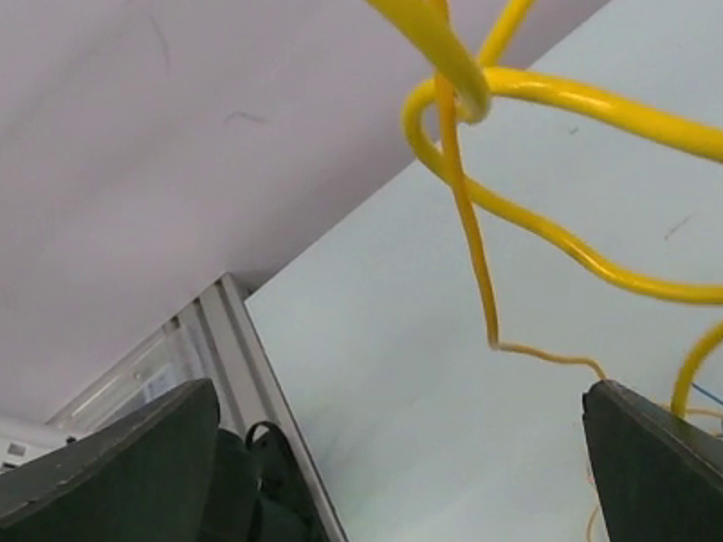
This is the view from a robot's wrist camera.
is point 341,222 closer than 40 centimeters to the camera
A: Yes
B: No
B: No

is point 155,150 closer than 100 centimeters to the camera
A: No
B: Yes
B: Yes

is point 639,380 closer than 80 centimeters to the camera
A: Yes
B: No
A: Yes

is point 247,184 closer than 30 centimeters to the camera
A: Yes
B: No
B: No

